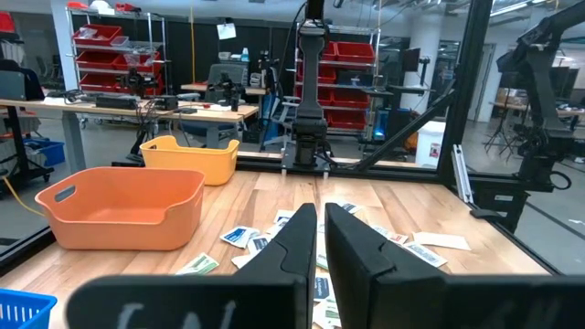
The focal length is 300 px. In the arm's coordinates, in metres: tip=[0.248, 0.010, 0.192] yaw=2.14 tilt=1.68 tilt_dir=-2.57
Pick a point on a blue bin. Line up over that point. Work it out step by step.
Blue bin: pixel (25, 312)
Going straight down, the gripper lands: below the image
Gap right in the image ~ -0.235 m
Gap up in the image ~ 0.115 m
Image right, in the arm's axes = (cos(yaw), sin(yaw)) = (cos(2.14), sin(2.14)) = (-0.539, 0.842)
Image up, in the arm's axes = (-sin(yaw), cos(yaw)) = (-0.842, -0.539)
Move = gap right * image right + gap up * image up = -0.235 * (-0.539, 0.842) + 0.115 * (-0.842, -0.539) = (0.030, -0.260) m
Target = tip + move = (0.248, 0.010) + (0.030, -0.260) = (0.278, -0.250) m
Distance to move = sqrt(0.030**2 + (-0.260)**2) = 0.262 m
Lined up to begin with (within 0.02 m)? 0.262 >= 0.02, so no
